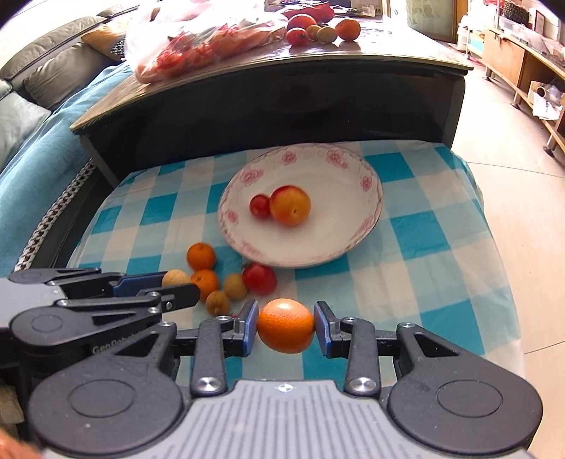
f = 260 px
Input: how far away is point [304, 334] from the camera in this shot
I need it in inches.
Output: It's 4.9 in away.
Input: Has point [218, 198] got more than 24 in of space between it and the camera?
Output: no
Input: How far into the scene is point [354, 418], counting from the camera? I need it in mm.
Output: About 45 mm.
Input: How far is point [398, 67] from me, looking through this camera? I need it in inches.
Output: I'd estimate 9.5 in.
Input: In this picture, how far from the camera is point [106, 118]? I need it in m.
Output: Close to 0.319 m.
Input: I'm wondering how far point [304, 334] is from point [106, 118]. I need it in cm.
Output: Around 43.8 cm.
